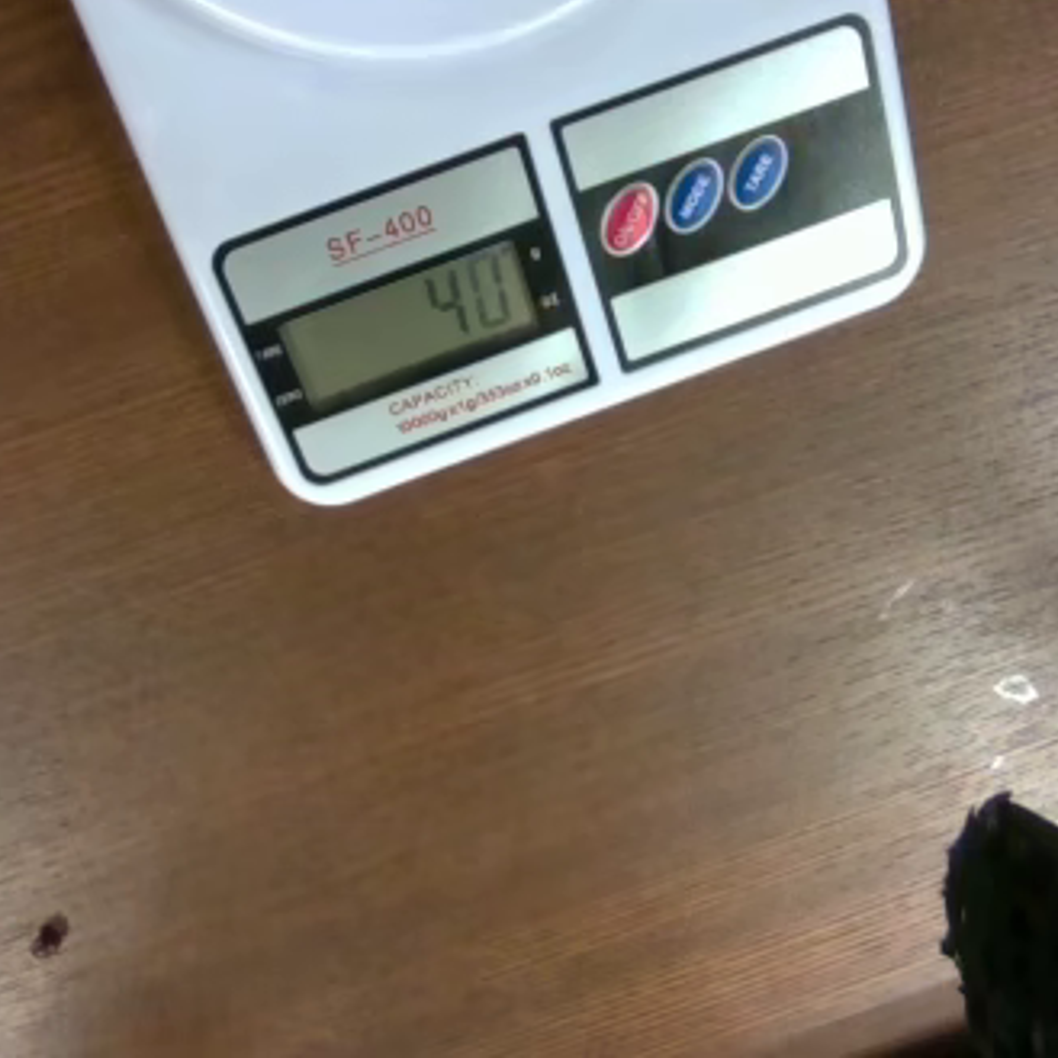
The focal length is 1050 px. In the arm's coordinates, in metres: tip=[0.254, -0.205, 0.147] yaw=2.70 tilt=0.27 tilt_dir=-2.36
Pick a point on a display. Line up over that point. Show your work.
Display: at (455, 307)
Where the gripper would land: (417, 487)
Gap right in the image ≈ 0.007 m
Gap up in the image ≈ 0.044 m
Image right, in the arm's axes = (cos(yaw), sin(yaw)) = (cos(2.70), sin(2.70)) = (-0.904, 0.427)
Image up, in the arm's axes = (-sin(yaw), cos(yaw)) = (-0.427, -0.904)
Move = gap right × image right + gap up × image up = 0.007 × (-0.904, 0.427) + 0.044 × (-0.427, -0.904) = (-0.025, -0.037) m
New position = tip + move = (0.254, -0.205) + (-0.025, -0.037) = (0.229, -0.242) m
Distance to move = √((-0.025)² + (-0.037)²) = 0.045 m
Lined up already (within 0.02 m)? 0.045 ≥ 0.02, so no
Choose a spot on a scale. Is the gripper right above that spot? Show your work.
Scale: at (519, 123)
Where the gripper would land: (417, 487)
Gap right in the image ≈ 0.020 m
Gap up in the image ≈ 0.080 m
Image right, in the arm's axes = (cos(yaw), sin(yaw)) = (cos(2.70), sin(2.70)) = (-0.904, 0.427)
Image up, in the arm's axes = (-sin(yaw), cos(yaw)) = (-0.427, -0.904)
Move = gap right × image right + gap up × image up = 0.020 × (-0.904, 0.427) + 0.080 × (-0.427, -0.904) = (-0.052, -0.064) m
New position = tip + move = (0.254, -0.205) + (-0.052, -0.064) = (0.202, -0.269) m
Distance to move = √((-0.052)² + (-0.064)²) = 0.082 m
Lined up (within 0.02 m)? 0.082 ≥ 0.02, so no
